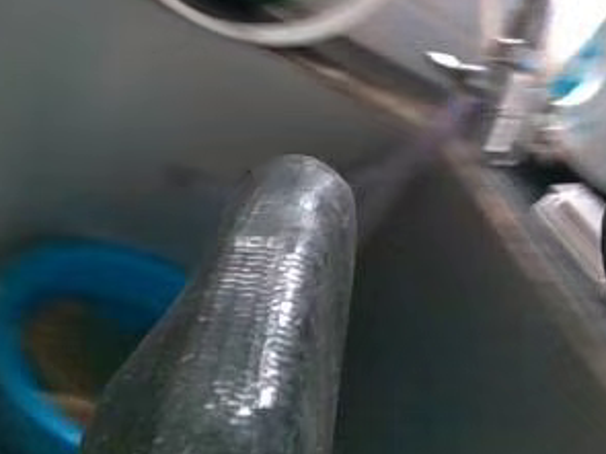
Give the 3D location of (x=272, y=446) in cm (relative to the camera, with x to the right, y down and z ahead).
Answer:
(-0.2, 1.5, 5.9)

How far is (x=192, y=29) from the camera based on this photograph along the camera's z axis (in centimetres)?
44.6

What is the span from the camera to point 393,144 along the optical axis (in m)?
0.52

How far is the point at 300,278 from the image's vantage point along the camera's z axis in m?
0.07

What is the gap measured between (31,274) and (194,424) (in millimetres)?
448

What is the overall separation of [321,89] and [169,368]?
16.95 inches

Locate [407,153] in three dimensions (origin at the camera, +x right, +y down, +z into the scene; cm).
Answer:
(6.8, -4.9, 52.3)

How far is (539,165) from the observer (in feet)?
1.69

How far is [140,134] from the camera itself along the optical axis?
0.47 meters

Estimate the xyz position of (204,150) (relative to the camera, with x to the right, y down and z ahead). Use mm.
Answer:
(-57, -47, 491)

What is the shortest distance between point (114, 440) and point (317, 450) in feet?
0.05

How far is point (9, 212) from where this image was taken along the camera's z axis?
1.595 ft

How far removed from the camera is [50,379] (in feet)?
1.51

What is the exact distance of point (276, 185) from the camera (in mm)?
88

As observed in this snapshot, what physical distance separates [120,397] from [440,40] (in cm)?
50.7

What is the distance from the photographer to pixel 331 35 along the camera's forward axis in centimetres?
51.0
